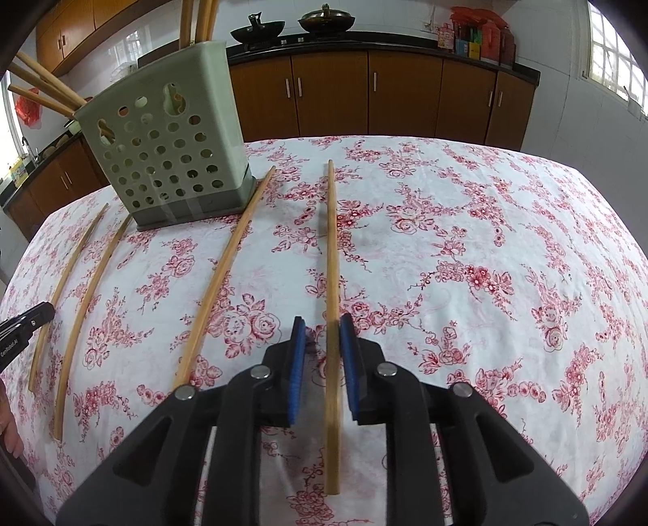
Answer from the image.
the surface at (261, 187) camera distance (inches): 8.6
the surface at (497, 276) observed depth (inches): 5.7
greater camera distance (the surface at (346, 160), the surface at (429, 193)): surface at (346, 160)
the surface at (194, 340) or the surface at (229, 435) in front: surface at (229, 435)
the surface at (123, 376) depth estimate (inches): 4.3
